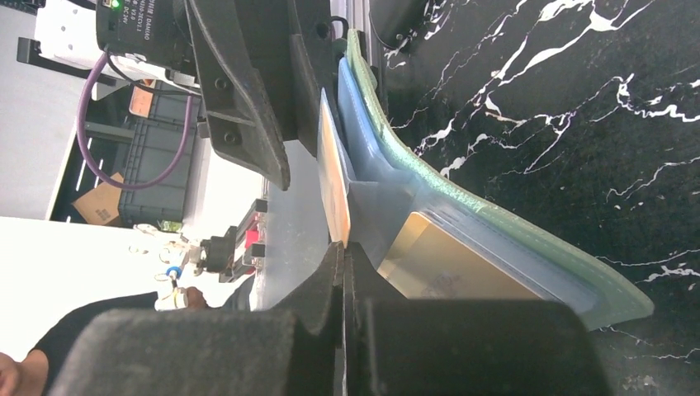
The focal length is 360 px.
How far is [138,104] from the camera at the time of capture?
2241mm

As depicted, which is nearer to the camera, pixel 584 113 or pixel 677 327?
pixel 677 327

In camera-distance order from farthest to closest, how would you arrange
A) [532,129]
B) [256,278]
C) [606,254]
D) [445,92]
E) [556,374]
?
[256,278] > [445,92] > [532,129] > [606,254] > [556,374]

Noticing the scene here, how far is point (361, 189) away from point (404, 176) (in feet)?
0.056

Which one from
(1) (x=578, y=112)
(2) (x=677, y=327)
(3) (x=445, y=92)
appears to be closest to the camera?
(2) (x=677, y=327)

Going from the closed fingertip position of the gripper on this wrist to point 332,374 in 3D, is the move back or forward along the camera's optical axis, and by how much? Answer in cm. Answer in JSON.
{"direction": "back", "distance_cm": 9.2}

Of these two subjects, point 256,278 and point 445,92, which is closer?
point 445,92

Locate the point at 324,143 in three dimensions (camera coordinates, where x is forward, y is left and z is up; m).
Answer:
(0.162, 0.012, 0.026)

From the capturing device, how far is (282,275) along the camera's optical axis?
651 mm

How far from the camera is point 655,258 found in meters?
0.148

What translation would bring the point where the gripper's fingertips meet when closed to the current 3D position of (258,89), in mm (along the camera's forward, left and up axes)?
(15, 35, 69)

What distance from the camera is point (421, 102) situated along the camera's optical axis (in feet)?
1.065

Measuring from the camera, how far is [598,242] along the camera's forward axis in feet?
0.554

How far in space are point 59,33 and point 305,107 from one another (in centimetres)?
33.0

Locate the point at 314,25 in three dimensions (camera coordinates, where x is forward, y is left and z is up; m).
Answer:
(0.184, 0.019, 0.091)

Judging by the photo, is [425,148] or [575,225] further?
[425,148]

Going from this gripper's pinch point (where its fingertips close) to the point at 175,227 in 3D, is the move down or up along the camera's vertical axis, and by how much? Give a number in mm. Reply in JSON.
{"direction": "down", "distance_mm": 135}

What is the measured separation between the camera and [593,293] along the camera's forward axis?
123mm

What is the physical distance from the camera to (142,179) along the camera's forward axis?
2.119 meters

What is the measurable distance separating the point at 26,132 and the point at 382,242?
2935mm

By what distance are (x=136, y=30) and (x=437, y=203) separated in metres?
0.231

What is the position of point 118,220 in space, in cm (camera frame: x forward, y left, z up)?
(212.5, 139.1, -11.4)

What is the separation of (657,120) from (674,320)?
0.275ft

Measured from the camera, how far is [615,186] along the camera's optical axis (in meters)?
0.165

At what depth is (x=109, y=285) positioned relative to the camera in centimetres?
191.9

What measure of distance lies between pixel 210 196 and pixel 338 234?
2267 millimetres

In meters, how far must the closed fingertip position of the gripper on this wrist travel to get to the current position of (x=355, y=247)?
0.023
